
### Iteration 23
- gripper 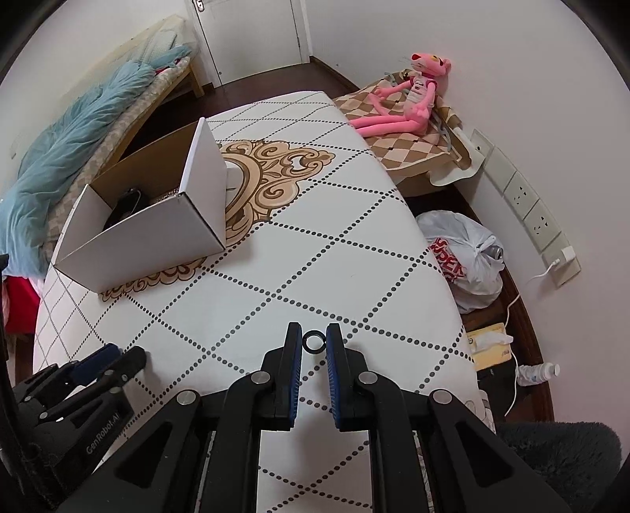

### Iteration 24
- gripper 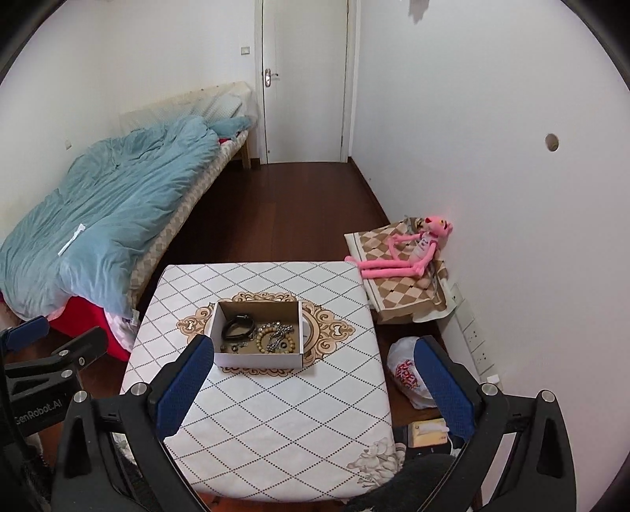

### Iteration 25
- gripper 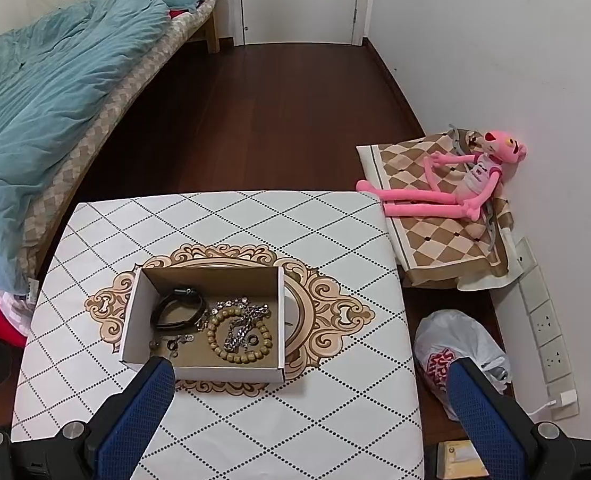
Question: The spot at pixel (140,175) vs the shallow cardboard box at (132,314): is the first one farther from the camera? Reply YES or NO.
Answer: YES

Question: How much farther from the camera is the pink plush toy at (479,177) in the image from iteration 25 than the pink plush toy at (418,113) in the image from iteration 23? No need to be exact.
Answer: 10 in

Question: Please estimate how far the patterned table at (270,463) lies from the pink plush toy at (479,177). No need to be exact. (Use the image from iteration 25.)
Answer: ~30 in

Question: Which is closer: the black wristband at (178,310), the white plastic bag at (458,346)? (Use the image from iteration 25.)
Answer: the black wristband

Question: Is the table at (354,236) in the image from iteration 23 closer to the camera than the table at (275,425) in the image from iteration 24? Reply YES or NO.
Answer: YES

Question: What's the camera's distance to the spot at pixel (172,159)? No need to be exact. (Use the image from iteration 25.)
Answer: ~51 in

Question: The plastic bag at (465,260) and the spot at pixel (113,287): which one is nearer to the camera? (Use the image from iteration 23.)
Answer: the spot at pixel (113,287)

